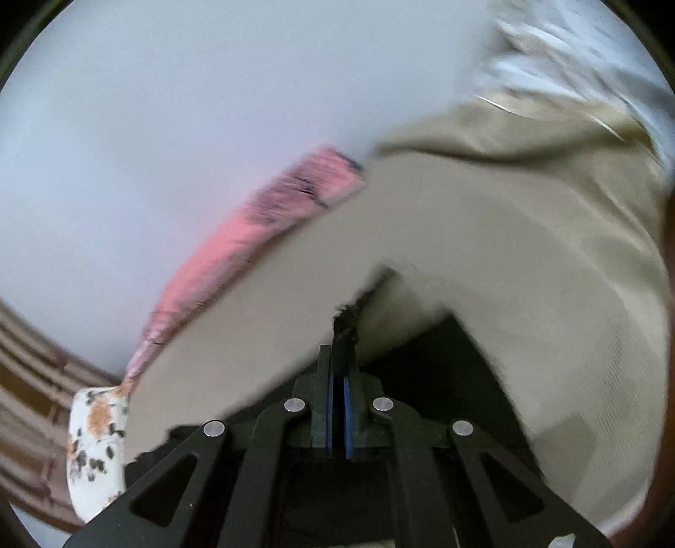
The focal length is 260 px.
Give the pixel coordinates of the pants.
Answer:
(346, 324)

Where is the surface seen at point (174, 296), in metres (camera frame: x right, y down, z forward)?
(-0.377, 0.024, 0.528)

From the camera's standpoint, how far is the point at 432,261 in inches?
10.69

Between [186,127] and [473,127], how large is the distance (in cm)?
59.6

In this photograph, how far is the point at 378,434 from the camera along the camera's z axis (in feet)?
0.23

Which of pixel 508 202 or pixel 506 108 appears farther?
pixel 506 108

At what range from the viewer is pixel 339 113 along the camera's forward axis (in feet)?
1.66

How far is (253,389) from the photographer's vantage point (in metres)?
0.33

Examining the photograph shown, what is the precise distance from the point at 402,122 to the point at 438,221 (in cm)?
40.8

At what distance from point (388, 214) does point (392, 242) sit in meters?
0.06

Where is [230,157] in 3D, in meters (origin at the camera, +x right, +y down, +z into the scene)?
(-0.247, -0.302, 0.523)

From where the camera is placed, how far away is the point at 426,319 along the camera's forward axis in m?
0.24

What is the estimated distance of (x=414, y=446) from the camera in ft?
0.19

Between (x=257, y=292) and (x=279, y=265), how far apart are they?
0.203 feet

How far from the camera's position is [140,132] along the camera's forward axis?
0.40m

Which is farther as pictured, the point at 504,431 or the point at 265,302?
the point at 265,302

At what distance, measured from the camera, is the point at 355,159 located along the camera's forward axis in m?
0.58

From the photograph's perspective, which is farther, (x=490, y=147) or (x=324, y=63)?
(x=324, y=63)
